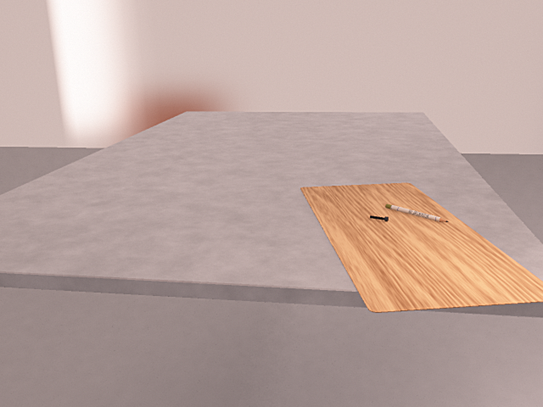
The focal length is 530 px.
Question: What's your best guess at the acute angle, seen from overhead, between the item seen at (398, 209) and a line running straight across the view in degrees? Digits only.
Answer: 48

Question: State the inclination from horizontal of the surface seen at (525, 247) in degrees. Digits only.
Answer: 0

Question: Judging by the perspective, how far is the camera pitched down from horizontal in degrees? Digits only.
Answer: 17

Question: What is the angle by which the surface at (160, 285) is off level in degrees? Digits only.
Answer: 88

